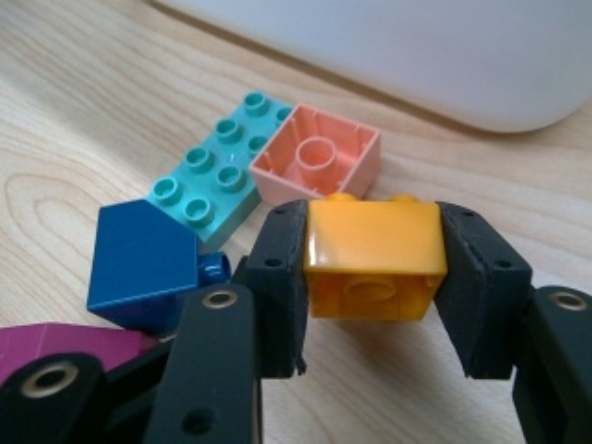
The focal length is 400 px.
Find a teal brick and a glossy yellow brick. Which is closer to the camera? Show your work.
Teal brick: pixel (206, 195), depth ≈ 14.0 cm
Glossy yellow brick: pixel (374, 263), depth ≈ 8.5 cm
Depths: 8.5 < 14.0
Closer to the camera: glossy yellow brick
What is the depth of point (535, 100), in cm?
12.9
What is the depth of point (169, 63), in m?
0.193
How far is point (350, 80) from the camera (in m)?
0.176
